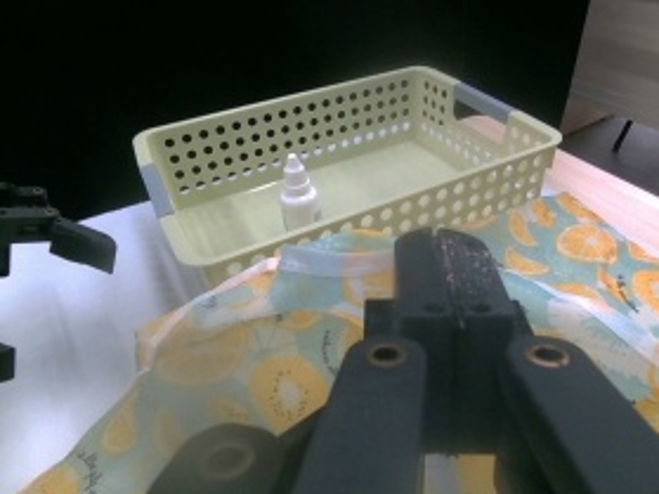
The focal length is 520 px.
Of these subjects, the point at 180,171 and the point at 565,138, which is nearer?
the point at 180,171

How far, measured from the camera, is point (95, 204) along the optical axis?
2.870 feet

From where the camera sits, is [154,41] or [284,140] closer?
[284,140]

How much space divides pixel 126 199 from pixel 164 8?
31.1cm

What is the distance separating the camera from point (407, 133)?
0.557 meters

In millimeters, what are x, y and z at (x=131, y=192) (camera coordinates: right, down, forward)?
(-328, -92, 901)

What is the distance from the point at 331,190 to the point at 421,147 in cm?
11.9

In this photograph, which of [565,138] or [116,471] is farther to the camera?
[565,138]

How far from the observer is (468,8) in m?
1.230

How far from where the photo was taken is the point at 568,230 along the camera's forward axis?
1.238 feet

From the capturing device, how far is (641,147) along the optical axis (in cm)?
181.6

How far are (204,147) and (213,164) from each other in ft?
0.068

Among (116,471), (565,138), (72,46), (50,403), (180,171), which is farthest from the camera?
(565,138)

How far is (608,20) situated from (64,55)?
1408mm

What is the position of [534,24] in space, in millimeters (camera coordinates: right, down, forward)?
(513, -556, 1222)

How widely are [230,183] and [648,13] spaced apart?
4.513 feet

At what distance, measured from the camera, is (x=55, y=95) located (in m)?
0.769

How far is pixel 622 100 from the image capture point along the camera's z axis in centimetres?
146.3

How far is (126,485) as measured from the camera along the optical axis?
23.4 cm

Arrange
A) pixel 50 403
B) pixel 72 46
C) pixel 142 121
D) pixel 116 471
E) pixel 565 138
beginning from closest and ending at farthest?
pixel 116 471 < pixel 50 403 < pixel 72 46 < pixel 142 121 < pixel 565 138

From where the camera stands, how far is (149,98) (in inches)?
33.49

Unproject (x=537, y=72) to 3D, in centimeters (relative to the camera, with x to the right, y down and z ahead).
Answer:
(55.0, -46.4, 129.6)

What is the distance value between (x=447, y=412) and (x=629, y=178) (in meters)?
1.921
